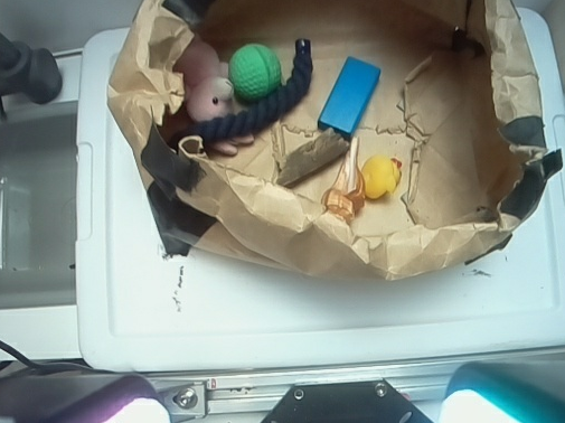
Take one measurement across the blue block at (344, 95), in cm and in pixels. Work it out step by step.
Real size ~ 2.9 cm
Edges: (332, 90), (366, 106)
Size in pixels = sqrt((366 - 332)**2 + (106 - 90)**2) = 38 px
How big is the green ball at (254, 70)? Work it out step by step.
Real size ~ 3.7 cm
Edges: (242, 47), (266, 94)
Size in pixels = sqrt((266 - 242)**2 + (94 - 47)**2) = 53 px
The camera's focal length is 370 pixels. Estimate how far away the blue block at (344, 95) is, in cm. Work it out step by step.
Depth = focal length * real size / size in pixels = 370 * 2.9 / 38 = 28.2 cm
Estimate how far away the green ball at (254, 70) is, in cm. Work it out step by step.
Depth = focal length * real size / size in pixels = 370 * 3.7 / 53 = 25.8 cm
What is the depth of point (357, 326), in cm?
28.8
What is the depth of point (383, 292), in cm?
28.9
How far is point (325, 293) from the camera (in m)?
0.290
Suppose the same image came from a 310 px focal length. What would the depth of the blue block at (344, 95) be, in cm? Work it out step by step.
Depth = focal length * real size / size in pixels = 310 * 2.9 / 38 = 23.7 cm
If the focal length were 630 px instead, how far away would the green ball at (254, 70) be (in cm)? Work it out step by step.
Depth = focal length * real size / size in pixels = 630 * 3.7 / 53 = 44.0 cm
